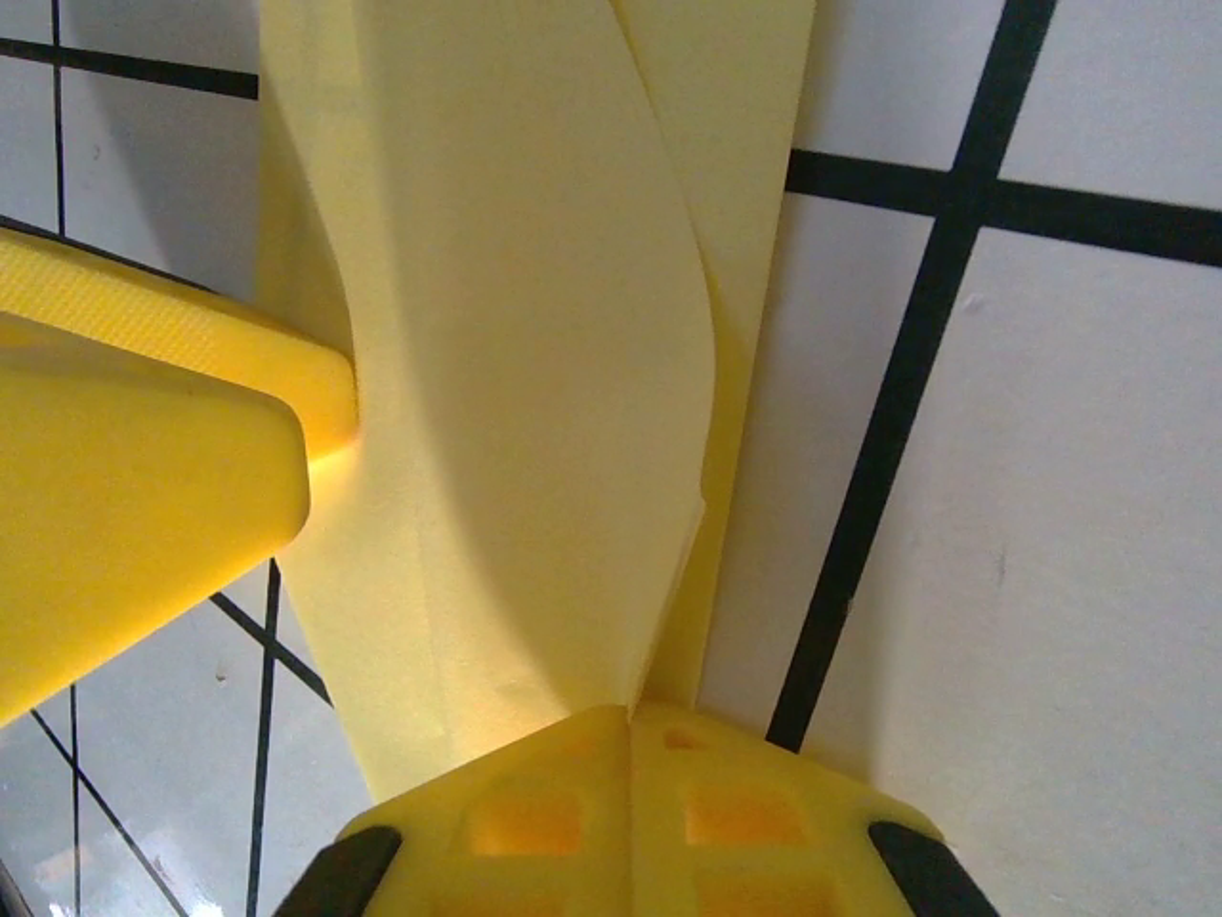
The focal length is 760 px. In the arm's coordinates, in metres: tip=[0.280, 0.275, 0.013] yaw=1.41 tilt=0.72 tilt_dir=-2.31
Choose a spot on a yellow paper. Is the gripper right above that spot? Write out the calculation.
Yellow paper: pixel (482, 568)
Going straight down, the gripper lands at: (640, 736)
Error right in the picture ~ -0.024 m
Error up in the picture ~ 0.019 m
Picture right, in the arm's axes = (cos(yaw), sin(yaw)) = (cos(1.41), sin(1.41)) = (0.160, 0.987)
Picture up, in the arm's axes = (-sin(yaw), cos(yaw)) = (-0.987, 0.160)
Move = error right * picture right + error up * picture up = -0.024 * (0.160, 0.987) + 0.019 * (-0.987, 0.160) = (-0.023, -0.021) m
Goal = tip + move = (0.280, 0.275) + (-0.023, -0.021) = (0.257, 0.254) m
Length of the move = sqrt((-0.023)**2 + (-0.021)**2) = 0.031 m
Lined up (within 0.02 m)? 0.031 >= 0.02, so no
